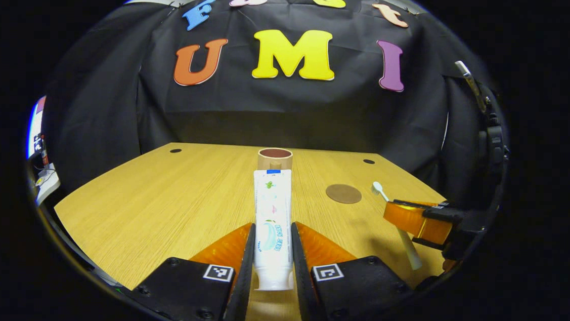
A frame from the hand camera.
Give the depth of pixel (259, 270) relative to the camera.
9.2cm
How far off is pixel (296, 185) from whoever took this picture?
40.4cm
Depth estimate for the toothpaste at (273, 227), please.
12.0cm
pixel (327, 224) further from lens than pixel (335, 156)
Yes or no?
no
